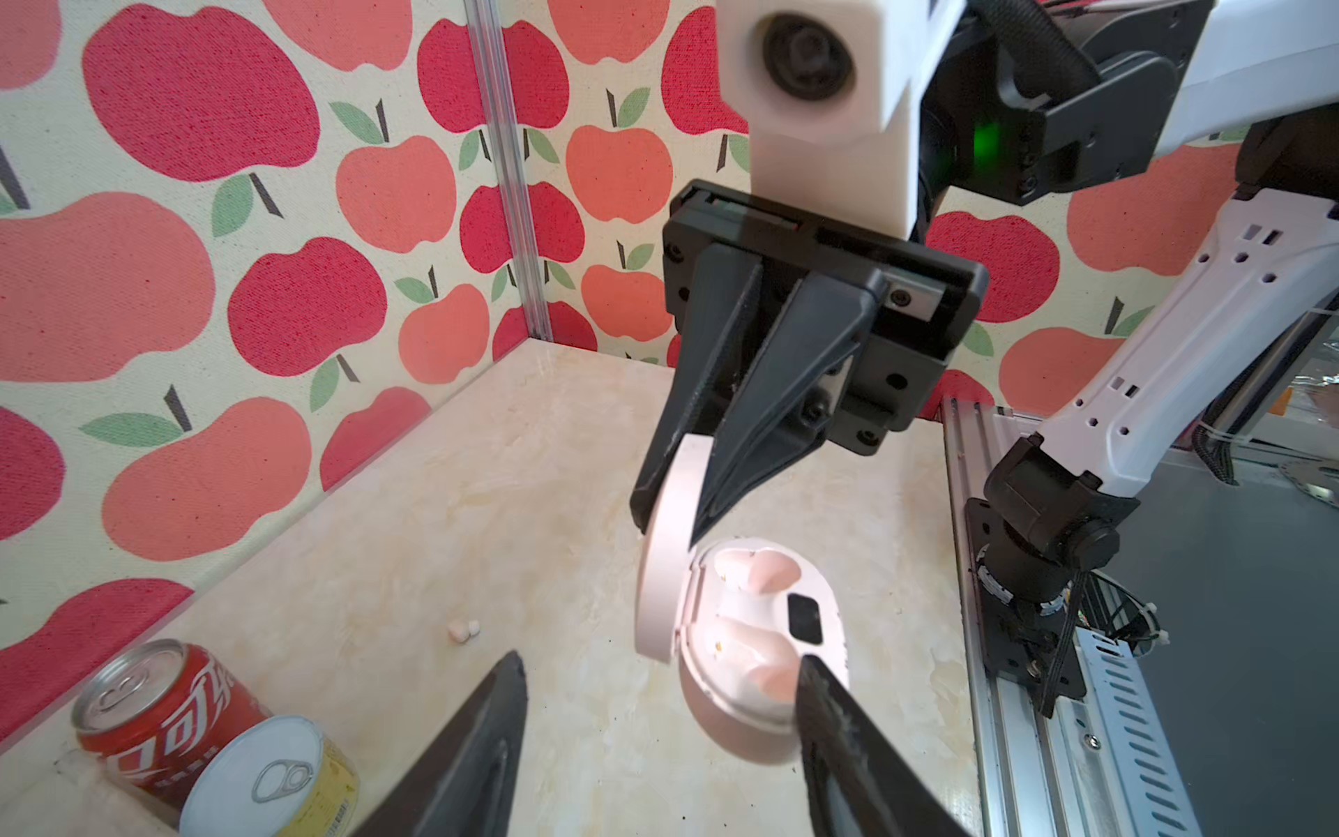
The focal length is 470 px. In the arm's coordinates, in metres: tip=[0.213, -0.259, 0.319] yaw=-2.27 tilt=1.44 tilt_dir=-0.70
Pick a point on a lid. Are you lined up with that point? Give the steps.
Lid: at (137, 678)
Where the gripper would land, going straight down: (661, 674)
Gap right in the image ≈ -0.339 m
Gap up in the image ≈ 0.106 m
Image right, in the arm's axes = (cos(yaw), sin(yaw)) = (cos(-2.27), sin(-2.27)) = (-0.644, -0.765)
Image up, in the arm's axes = (-sin(yaw), cos(yaw)) = (0.765, -0.644)
Move = gap right · image right + gap up · image up = -0.339 · (-0.644, -0.765) + 0.106 · (0.765, -0.644) = (0.299, 0.191) m
New position = tip + move = (0.213, -0.259) + (0.299, 0.191) = (0.512, -0.068) m
Distance to move = √(0.299² + 0.191²) = 0.355 m
Lined up (within 0.02 m)? 0.355 ≥ 0.02, so no
